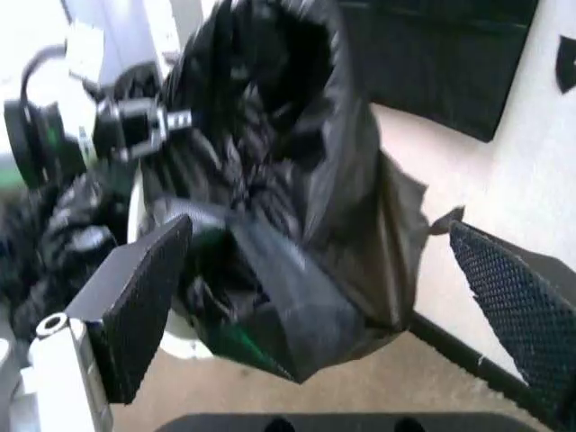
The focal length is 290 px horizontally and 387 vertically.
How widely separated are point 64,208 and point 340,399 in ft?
2.65

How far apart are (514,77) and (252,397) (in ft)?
2.09

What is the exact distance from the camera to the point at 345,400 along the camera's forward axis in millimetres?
635

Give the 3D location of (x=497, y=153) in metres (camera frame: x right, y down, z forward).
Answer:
(0.328, -0.073, 0.448)

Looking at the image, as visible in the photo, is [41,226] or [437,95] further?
[41,226]

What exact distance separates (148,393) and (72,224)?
407 mm

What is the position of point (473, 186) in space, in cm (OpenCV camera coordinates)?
(31.9, -3.8, 49.0)

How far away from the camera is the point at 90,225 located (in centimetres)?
79.0

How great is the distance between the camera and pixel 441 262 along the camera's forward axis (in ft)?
1.94

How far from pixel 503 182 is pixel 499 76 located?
13.4 cm

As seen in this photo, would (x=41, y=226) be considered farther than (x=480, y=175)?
Yes

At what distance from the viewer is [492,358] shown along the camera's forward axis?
599 mm

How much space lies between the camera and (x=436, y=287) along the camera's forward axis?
2.040 ft

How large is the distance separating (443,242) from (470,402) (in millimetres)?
272

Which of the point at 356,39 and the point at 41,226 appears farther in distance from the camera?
the point at 41,226

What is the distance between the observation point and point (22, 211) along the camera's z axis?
783 millimetres

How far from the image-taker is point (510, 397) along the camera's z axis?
60.4cm

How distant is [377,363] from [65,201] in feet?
2.90

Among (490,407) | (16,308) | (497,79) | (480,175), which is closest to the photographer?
(497,79)

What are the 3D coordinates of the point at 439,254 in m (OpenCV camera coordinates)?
(0.311, 0.056, 0.585)

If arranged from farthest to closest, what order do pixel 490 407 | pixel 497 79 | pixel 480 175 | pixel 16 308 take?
pixel 16 308 → pixel 490 407 → pixel 480 175 → pixel 497 79

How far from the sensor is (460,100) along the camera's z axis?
1.416 feet

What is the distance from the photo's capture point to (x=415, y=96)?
0.47m
